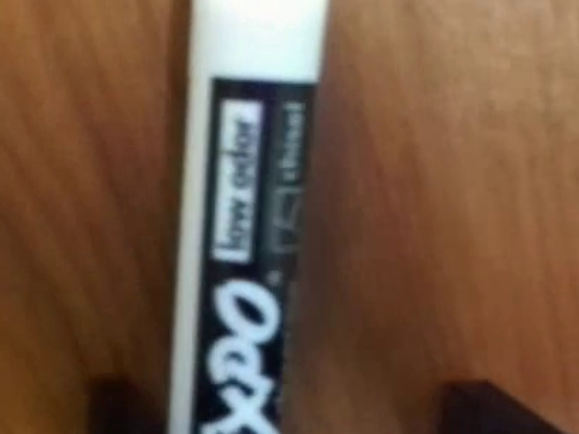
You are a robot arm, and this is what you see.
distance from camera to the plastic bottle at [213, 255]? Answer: plastic bottle not visible
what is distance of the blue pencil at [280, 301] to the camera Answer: no blue pencil visible
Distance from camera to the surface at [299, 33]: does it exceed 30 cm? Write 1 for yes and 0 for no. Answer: 0
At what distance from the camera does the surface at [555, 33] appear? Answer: ~16.7 cm
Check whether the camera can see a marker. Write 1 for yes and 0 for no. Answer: 1
